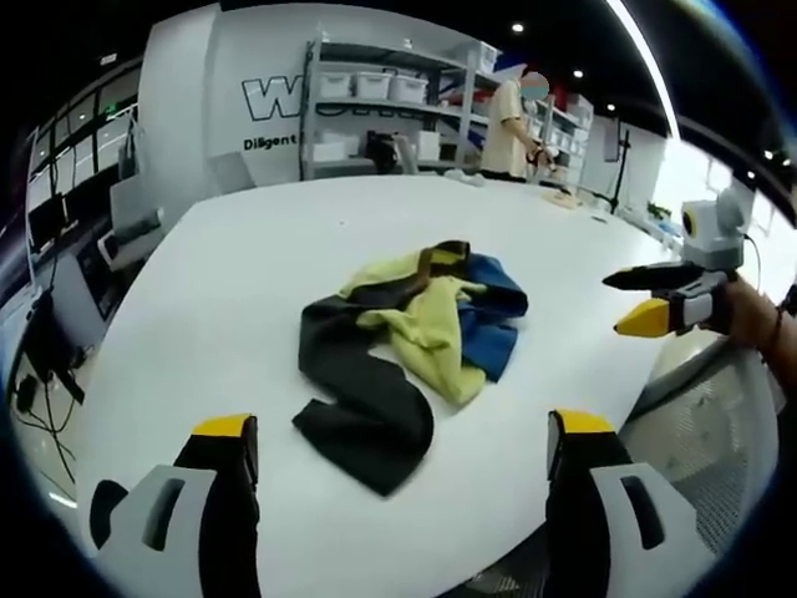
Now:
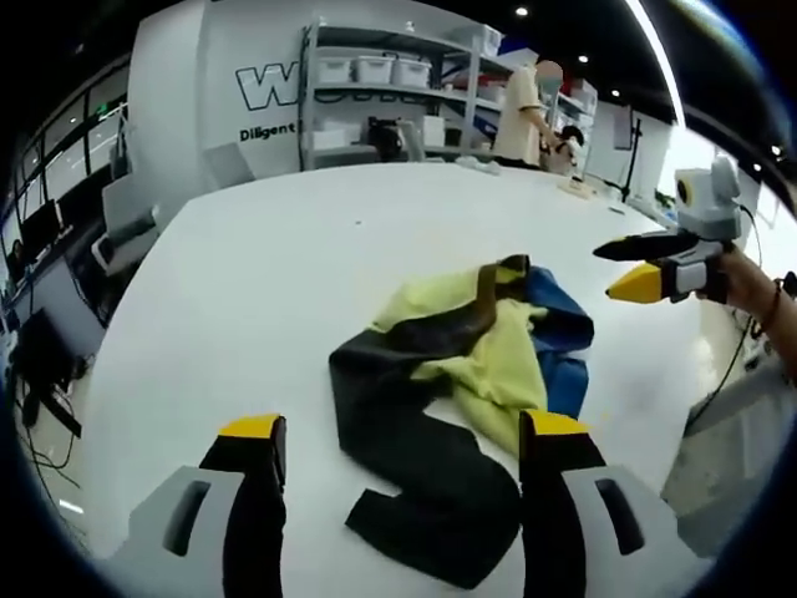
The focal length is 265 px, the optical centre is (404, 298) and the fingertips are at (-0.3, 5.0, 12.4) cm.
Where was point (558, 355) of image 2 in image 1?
[488, 319]
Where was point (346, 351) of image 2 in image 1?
[314, 305]
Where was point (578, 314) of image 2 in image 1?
[513, 289]
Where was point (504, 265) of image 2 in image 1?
[443, 249]
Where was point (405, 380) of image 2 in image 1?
[352, 325]
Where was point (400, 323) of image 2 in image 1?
[357, 288]
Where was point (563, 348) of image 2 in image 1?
[493, 313]
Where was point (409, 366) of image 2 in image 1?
[355, 313]
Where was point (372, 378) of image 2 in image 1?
[327, 320]
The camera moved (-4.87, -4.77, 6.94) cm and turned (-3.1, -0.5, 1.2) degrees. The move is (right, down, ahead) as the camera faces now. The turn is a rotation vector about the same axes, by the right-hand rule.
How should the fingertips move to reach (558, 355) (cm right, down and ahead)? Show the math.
Same point in image 1: (488, 319)
Lens distortion: too large to triangulate
Depth ≈ 20.8 cm
Right of the camera ≈ 14.0 cm
Down from the camera ≈ 5.2 cm
Offset = (right, down, depth) - fingertips = (14.0, 5.2, 20.8) - (-0.3, 5.0, 12.4) = (14.3, 0.2, 8.4) cm
Would the fingertips close on that exact spot? no
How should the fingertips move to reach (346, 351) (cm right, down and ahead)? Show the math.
Same point in image 1: (314, 305)
Lens distortion: small
Corrected for the turn = (314, 305) rotated by (3.1, 0.5, -1.2) degrees = (317, 293)
Shift in y = 293 - 351 = -58 px
Pixels from centre = 293 - 298 = -5 px
Depth = (focal length · move down - pixels from centre · move ahead) / shift = (265 · (-4.77) - (-5) · 6.94) / (-58) = (-1264.05 - (-34.7)) / (-58) = -1229.35 / (-58) = 21.2 cm
Right of the camera ≈ -4.8 cm
Down from the camera ≈ 4.4 cm
Offset = (right, down, depth) - fingertips = (-4.8, 4.4, 21.2) - (-0.3, 5.0, 12.4) = (-4.5, -0.6, 8.8) cm
Would the fingertips close on that exact spot? no
